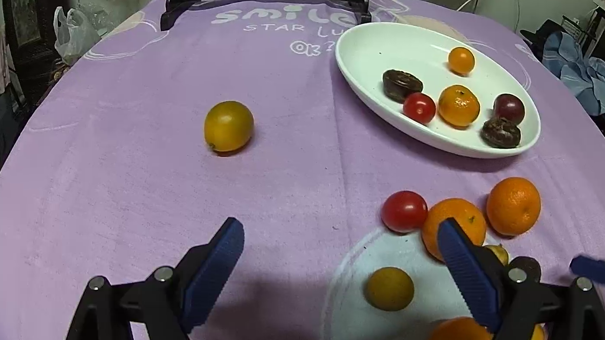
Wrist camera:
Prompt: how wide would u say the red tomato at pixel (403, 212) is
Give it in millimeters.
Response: roughly 30 millimeters

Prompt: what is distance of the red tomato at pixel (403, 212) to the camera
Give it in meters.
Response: It's about 0.157 meters away.

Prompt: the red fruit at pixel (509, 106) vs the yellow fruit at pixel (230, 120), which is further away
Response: The red fruit is deeper.

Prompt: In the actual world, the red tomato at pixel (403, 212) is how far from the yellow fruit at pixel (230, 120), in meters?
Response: That's roughly 0.134 meters.

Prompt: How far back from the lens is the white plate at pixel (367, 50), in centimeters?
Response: 32.0 centimeters, roughly.

